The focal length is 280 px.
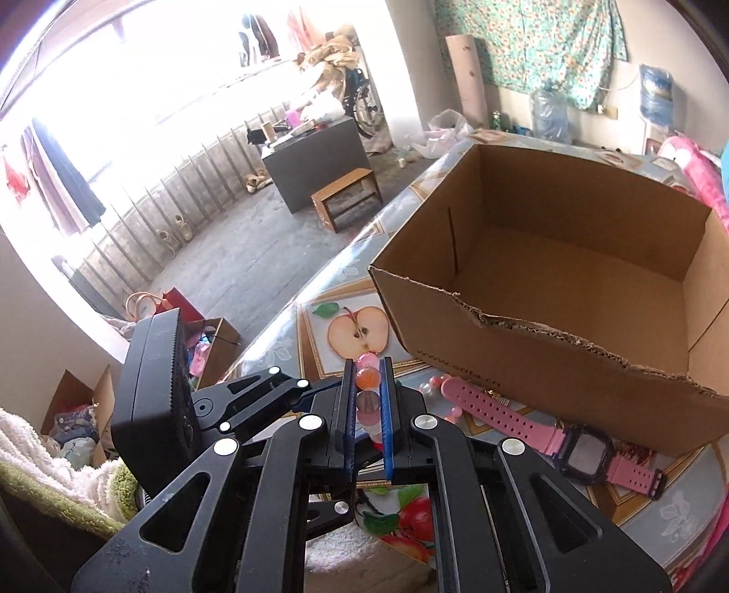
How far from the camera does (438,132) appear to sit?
149.5 centimetres

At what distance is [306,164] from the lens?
1.475m

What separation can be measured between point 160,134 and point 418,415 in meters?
2.640

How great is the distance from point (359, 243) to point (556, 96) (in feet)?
5.946

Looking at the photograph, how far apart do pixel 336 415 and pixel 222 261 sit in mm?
1873

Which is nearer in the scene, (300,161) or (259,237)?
(300,161)

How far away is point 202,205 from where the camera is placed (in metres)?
2.050

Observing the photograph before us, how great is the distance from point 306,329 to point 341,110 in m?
1.637

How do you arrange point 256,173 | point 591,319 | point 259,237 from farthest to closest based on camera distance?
point 256,173 → point 259,237 → point 591,319

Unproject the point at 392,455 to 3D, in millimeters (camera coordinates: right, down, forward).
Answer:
(5, 42, 68)

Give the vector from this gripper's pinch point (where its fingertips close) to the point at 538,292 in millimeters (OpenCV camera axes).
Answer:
(198, -46, 166)

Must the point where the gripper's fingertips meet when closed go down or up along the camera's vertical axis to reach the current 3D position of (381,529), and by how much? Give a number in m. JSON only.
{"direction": "down", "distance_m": 0.164}

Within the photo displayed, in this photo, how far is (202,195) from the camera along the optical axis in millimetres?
2004

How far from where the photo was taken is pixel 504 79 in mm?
1334

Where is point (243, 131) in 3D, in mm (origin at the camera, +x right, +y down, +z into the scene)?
(-1139, -1489, 1950)

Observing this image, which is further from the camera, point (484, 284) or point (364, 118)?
point (364, 118)

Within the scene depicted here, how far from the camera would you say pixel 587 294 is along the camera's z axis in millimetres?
267

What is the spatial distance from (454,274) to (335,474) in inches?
12.16

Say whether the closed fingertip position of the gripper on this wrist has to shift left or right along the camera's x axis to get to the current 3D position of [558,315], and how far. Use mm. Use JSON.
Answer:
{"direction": "right", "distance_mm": 210}

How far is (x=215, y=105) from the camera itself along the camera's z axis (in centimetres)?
164.6

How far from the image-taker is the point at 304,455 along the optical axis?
65 mm

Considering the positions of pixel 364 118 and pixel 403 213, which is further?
pixel 364 118

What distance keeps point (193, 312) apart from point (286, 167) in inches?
38.07

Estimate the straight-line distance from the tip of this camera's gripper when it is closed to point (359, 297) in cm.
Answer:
24.7

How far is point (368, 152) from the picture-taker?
1.873 meters

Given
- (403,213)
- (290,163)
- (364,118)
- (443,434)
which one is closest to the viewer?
(443,434)

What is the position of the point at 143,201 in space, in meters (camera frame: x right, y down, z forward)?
(-1.926, -0.822, 1.643)
